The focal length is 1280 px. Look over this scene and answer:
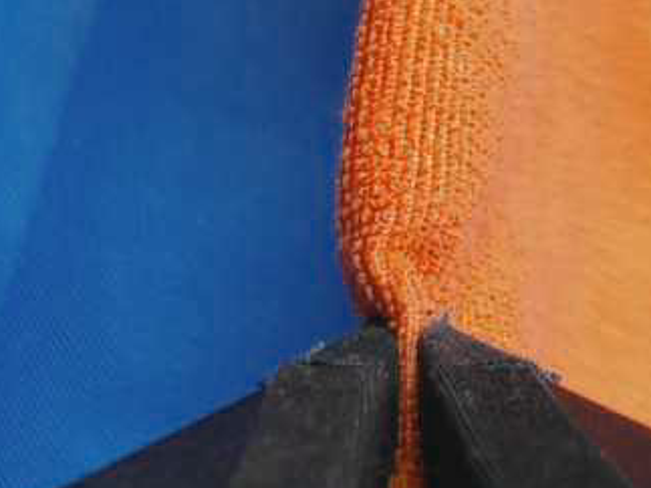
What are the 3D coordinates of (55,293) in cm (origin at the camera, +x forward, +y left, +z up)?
(28.4, 6.0, -1.1)

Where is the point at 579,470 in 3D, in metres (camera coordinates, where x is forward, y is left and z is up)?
(0.093, -0.019, -0.017)

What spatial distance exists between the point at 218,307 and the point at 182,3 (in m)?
0.072

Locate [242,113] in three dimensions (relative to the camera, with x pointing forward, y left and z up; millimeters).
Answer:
(292, 19, 29)

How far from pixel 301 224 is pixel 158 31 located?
0.057 metres

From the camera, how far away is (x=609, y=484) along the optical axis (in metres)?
0.089

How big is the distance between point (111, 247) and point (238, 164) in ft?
0.111

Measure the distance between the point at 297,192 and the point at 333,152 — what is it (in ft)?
0.041

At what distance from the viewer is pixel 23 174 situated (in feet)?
0.955

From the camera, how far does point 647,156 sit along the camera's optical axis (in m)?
0.259

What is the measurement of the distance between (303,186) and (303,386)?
176 mm

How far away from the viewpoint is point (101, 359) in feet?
0.918

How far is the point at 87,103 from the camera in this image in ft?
0.968

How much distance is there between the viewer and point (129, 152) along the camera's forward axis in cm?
29.2

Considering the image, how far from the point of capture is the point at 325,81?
0.293 metres

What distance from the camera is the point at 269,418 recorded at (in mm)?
105

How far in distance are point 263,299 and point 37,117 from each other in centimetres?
6.7

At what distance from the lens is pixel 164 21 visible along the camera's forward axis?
29.9cm
